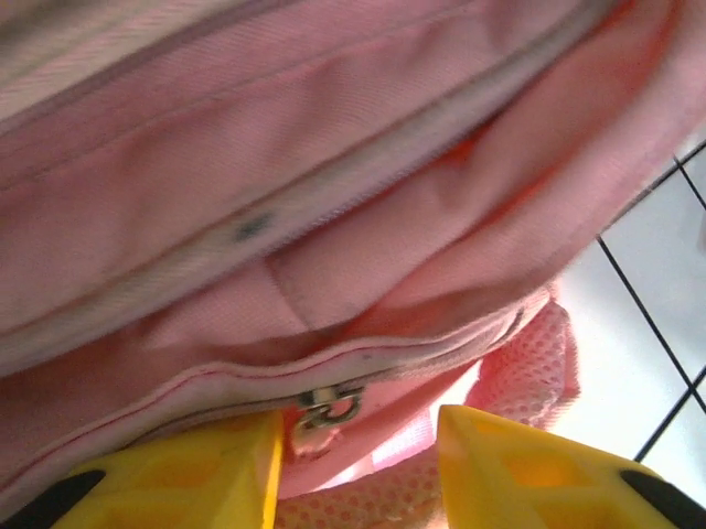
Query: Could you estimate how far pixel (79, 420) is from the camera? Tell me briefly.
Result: Depth: 7.8cm.
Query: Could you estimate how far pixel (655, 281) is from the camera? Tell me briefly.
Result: Depth: 24.7cm.
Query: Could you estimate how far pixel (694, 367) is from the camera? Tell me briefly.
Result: Depth: 24.3cm.
